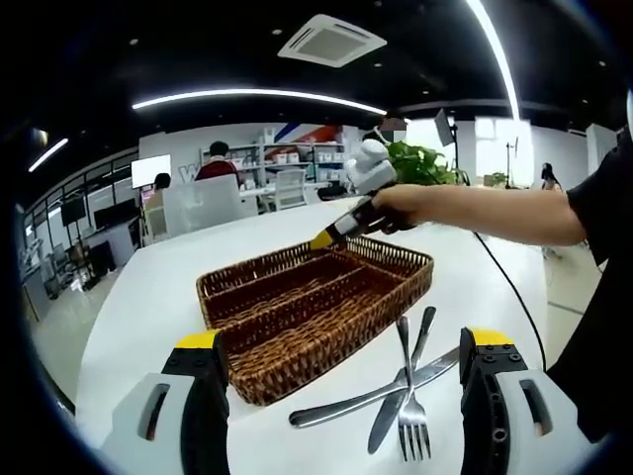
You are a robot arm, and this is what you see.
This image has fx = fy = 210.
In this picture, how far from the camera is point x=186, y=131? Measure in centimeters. About 317.6 centimeters from the camera.
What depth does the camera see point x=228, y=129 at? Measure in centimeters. Approximately 376.2 centimeters.
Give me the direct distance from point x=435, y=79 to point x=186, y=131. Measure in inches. Looks like 195.4 inches.
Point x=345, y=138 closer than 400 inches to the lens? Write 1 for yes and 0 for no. 1
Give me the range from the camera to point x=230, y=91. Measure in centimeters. 239.4 centimeters, roughly.
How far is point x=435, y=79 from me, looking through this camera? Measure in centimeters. Approximately 244.6 centimeters.
